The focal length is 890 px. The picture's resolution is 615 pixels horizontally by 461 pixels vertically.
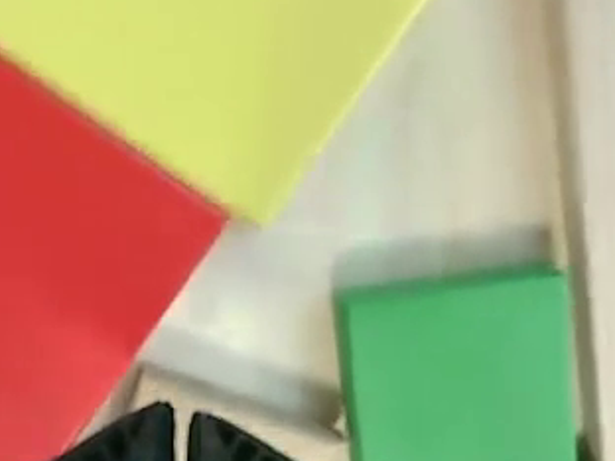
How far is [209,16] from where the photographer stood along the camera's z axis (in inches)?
4.97

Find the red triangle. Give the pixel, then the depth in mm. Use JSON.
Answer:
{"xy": [16, 276], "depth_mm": 128}

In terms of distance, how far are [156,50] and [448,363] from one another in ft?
0.211

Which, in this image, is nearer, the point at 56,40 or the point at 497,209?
the point at 56,40

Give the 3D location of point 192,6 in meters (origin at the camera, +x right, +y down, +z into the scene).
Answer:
(-0.016, -0.031, 0.126)

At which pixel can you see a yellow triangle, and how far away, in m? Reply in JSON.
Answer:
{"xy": [223, 0], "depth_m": 0.126}

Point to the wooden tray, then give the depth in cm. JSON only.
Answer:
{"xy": [606, 146], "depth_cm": 13.8}

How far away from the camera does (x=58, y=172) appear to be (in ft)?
0.416

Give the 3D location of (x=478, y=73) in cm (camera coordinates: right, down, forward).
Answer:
(2.6, -2.4, 14.0)

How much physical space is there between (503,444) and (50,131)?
0.085 meters

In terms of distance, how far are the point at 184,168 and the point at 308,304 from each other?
0.031 metres

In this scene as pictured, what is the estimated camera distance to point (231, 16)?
4.98 inches

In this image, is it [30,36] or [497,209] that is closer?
[30,36]

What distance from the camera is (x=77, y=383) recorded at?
132 millimetres

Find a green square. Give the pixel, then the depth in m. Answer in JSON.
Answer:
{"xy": [458, 385], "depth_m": 0.139}

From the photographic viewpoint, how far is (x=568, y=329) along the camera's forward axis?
0.140m

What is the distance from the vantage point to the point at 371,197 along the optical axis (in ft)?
0.462

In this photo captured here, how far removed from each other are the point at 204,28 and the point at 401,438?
0.226 feet

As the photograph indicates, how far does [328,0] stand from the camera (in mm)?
128

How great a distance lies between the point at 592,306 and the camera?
0.463 feet
